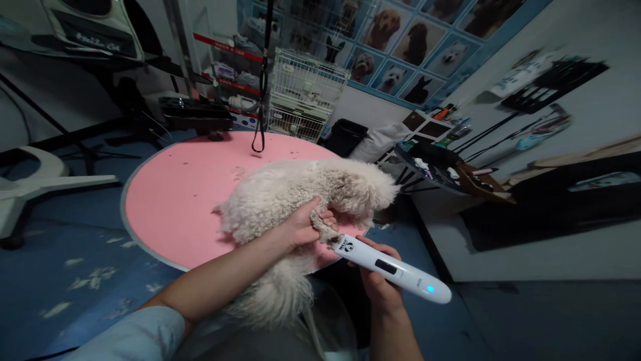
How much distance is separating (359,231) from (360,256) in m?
0.232

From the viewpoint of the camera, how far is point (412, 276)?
0.710 ft

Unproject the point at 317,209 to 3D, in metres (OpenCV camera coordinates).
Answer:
(0.001, 0.065, 0.292)

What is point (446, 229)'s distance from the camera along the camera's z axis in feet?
4.552

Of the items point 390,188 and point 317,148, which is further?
point 317,148

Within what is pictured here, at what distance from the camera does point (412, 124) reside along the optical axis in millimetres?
1762

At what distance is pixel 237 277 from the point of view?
0.241 m

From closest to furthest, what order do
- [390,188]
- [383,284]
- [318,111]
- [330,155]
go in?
[383,284], [390,188], [330,155], [318,111]

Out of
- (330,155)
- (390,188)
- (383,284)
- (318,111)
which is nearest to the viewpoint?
(383,284)

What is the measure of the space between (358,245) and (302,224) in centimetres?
10.4

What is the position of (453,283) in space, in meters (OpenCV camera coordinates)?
(1.181, 1.149, 1.353)

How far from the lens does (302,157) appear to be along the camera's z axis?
67.1 cm

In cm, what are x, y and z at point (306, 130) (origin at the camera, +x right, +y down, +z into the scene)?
(-12.8, -91.7, 204.2)

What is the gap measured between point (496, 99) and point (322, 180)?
199.3cm

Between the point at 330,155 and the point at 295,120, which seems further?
the point at 295,120

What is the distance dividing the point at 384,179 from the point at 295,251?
30.8 centimetres

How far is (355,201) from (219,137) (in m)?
0.595

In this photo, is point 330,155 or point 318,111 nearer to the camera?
point 330,155

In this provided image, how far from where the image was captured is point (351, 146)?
199.0 centimetres

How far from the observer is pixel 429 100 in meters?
1.697

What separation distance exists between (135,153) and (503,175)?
3.050m

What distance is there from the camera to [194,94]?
46.7cm

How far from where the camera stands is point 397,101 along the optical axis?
5.844ft
